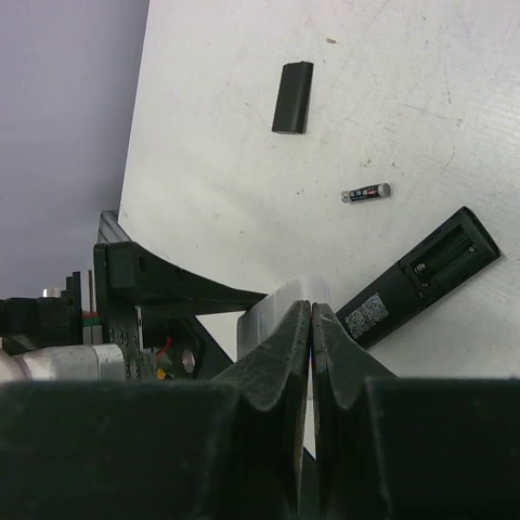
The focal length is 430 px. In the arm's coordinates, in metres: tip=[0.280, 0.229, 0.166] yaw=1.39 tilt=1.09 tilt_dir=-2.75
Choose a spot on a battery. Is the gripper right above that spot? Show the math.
Battery: pixel (378, 190)
Spot straight below the gripper: (501, 284)
Offset right in the image ≈ -0.088 m
Offset up in the image ≈ 0.065 m
Image right, in the arm's axes = (cos(yaw), sin(yaw)) = (cos(1.39), sin(1.39)) = (0.180, 0.984)
Image up, in the arm's axes = (-sin(yaw), cos(yaw)) = (-0.984, 0.180)
Move = offset right * image right + offset up * image up = -0.088 * (0.180, 0.984) + 0.065 * (-0.984, 0.180) = (-0.080, -0.075) m
New position = tip + move = (0.280, 0.229) + (-0.080, -0.075) = (0.200, 0.154) m
Length of the move = sqrt((-0.080)^2 + (-0.075)^2) = 0.110 m
Lined up (within 0.02 m)? 0.110 >= 0.02, so no
